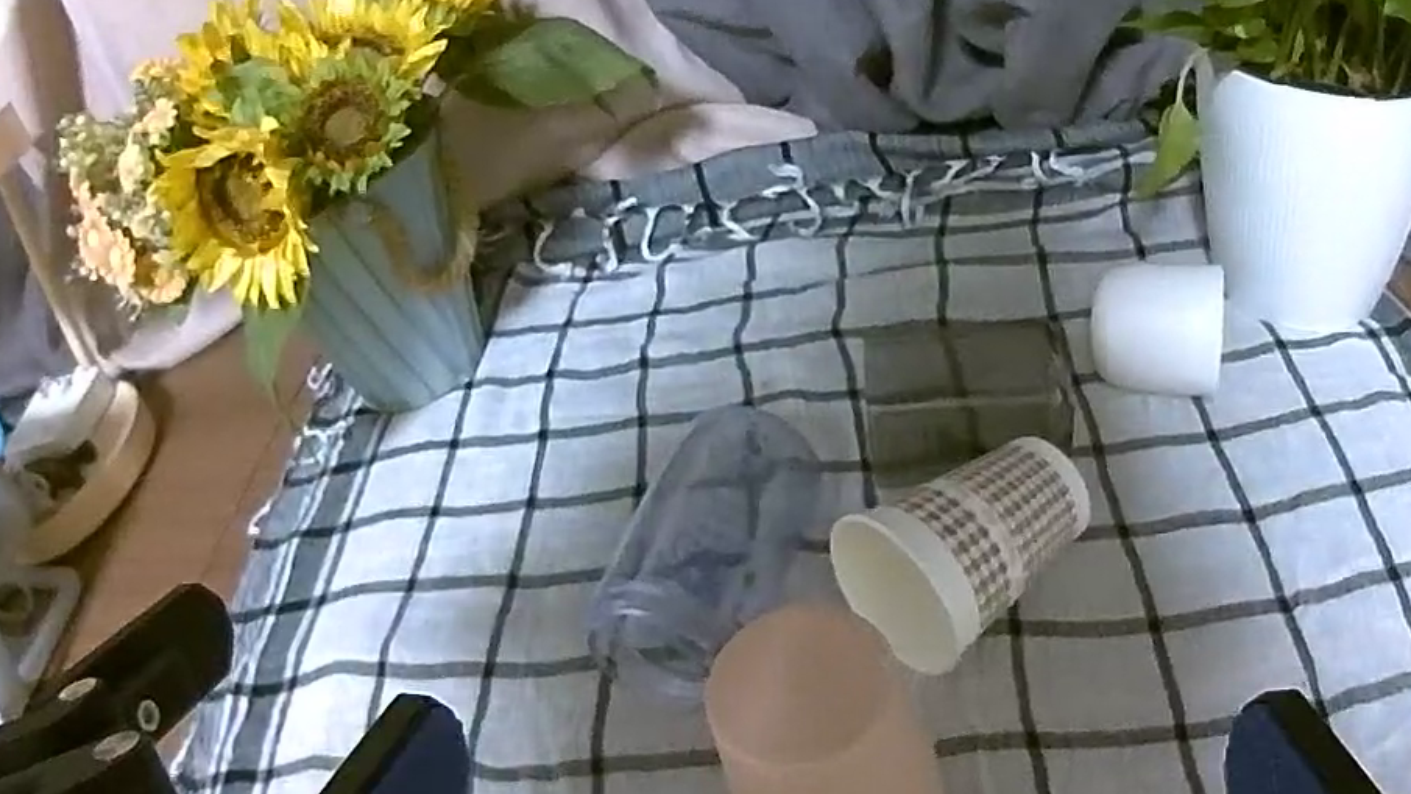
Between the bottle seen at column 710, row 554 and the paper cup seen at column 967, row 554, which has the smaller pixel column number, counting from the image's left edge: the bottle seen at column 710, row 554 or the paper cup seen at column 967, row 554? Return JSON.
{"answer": "the bottle"}

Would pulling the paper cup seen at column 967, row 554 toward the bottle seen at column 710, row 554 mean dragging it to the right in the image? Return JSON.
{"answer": "no"}

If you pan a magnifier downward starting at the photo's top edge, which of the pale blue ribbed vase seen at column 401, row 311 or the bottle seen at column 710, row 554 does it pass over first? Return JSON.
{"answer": "the pale blue ribbed vase"}

